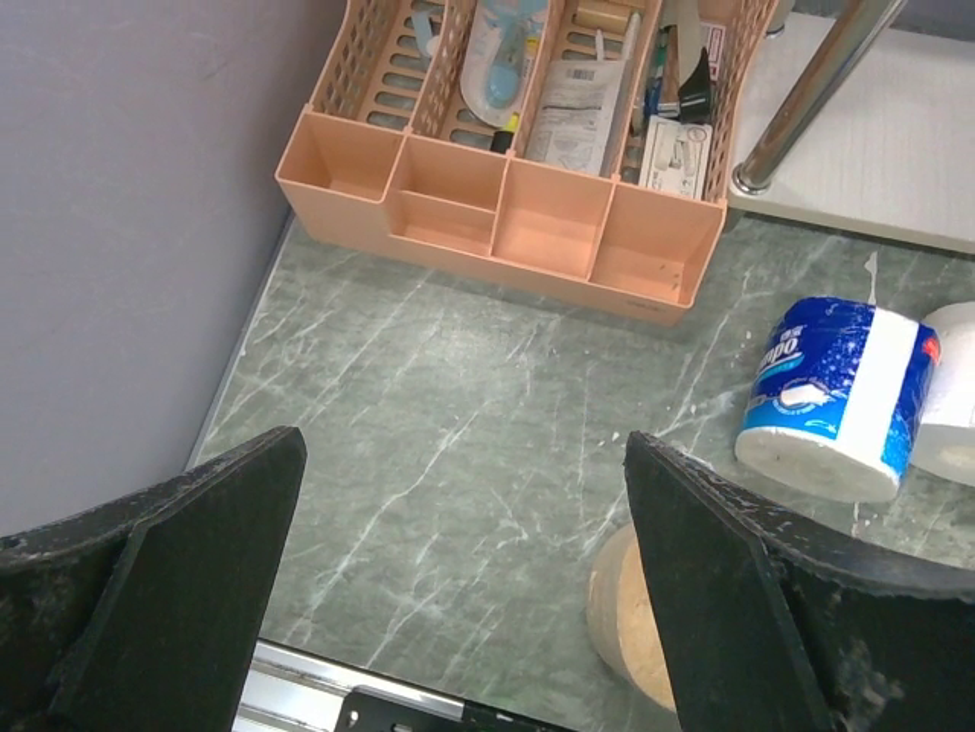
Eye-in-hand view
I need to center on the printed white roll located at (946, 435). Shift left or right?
right
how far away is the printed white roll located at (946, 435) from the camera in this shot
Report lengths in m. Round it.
0.40
